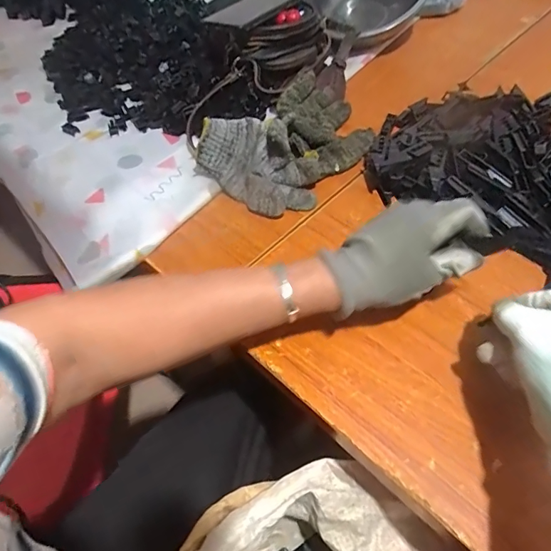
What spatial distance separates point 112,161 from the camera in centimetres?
56.3

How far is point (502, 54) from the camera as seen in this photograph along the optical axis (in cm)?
66.6

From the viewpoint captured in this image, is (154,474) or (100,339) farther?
(154,474)

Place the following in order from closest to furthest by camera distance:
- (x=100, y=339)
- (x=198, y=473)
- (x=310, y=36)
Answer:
(x=100, y=339), (x=198, y=473), (x=310, y=36)

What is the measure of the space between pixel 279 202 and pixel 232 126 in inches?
4.65

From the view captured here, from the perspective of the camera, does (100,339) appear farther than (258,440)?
No

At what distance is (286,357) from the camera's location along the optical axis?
15.64 inches

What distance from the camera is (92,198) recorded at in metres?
0.520

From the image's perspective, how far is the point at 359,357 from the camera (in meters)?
0.392

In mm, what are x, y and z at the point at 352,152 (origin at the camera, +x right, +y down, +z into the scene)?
(95, -152, 537)

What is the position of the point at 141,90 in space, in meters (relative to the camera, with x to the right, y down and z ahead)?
(-0.201, -0.277, 0.651)

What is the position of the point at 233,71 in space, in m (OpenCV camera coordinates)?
(-0.059, -0.286, 0.609)

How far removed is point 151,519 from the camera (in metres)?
0.477

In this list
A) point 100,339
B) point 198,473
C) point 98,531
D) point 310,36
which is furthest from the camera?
point 310,36

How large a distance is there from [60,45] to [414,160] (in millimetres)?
648

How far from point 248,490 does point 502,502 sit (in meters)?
0.202

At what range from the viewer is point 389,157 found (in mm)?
488

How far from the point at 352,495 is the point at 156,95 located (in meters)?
0.563

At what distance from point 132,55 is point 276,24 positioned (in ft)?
0.813

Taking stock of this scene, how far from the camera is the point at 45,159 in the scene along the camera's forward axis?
569 mm

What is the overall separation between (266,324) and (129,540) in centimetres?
30.8

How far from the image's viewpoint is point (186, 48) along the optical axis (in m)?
0.695
